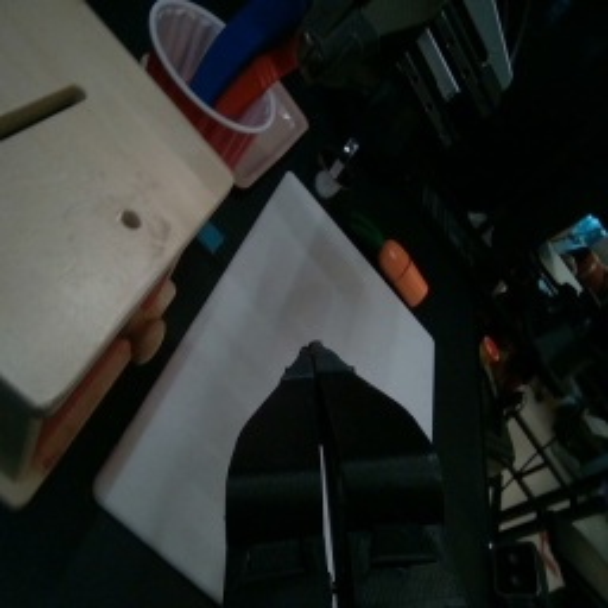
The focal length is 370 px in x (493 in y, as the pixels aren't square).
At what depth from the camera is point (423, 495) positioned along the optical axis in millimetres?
71

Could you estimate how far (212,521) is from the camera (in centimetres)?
6.9
